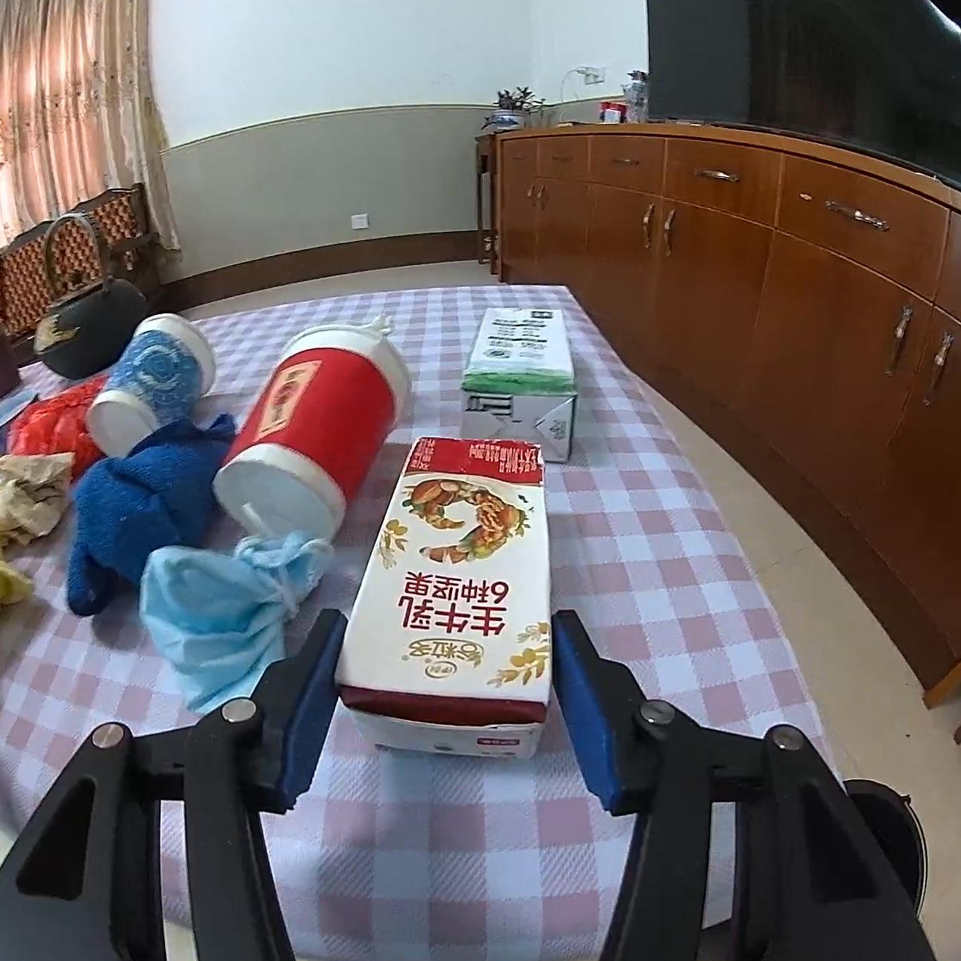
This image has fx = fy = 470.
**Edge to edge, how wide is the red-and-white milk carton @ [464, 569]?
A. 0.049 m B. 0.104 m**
A.

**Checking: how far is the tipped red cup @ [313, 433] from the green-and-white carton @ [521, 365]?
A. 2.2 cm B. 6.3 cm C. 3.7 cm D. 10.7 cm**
D.

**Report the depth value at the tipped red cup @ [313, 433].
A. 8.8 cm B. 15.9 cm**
B.

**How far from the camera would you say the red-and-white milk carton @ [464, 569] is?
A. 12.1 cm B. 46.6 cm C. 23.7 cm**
A.

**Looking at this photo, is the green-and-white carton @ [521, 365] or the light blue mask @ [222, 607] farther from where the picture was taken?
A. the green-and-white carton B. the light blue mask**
A.

